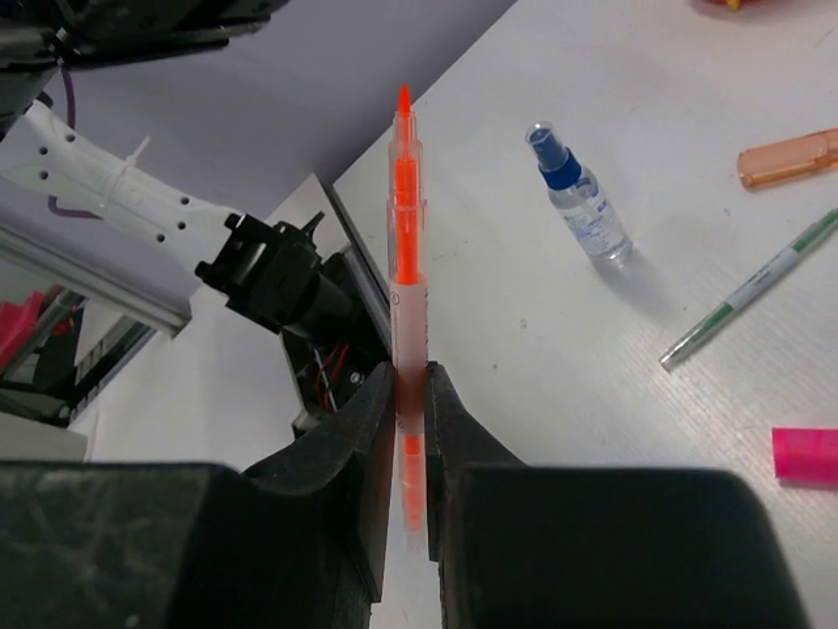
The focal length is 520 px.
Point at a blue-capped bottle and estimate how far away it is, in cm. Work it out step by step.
Pixel: (579, 199)
Endpoints: (555, 208), (597, 181)
Apparent size = sqrt((597 - 555)^2 + (208 - 181)^2) = 50 px
True size: about 3.0 cm
Distance from the camera = focal length * true size / apparent size = 520 * 3.0 / 50 = 31.2 cm
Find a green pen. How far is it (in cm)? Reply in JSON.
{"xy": [749, 287], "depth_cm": 30.7}
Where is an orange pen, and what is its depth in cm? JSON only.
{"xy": [403, 236], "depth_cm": 12.5}
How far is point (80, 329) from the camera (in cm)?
102.9
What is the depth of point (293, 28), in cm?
60.3
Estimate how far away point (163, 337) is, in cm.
77.6
